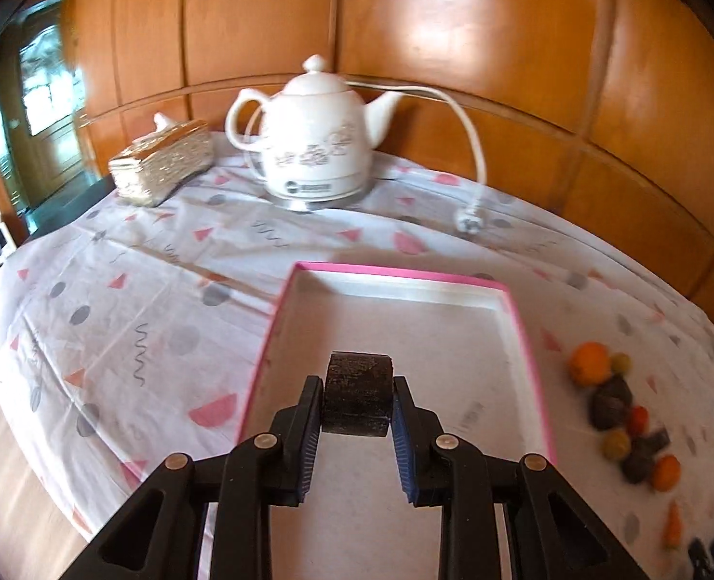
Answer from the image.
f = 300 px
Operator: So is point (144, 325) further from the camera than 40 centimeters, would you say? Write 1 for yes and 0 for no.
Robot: 0
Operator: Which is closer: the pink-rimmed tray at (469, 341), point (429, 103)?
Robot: pink-rimmed tray at (469, 341)
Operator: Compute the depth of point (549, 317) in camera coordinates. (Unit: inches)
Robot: 10.3
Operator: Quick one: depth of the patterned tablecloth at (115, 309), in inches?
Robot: 9.3
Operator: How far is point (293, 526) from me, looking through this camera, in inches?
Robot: 5.0
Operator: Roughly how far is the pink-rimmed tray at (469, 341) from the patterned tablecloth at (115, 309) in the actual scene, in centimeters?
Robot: 34.7
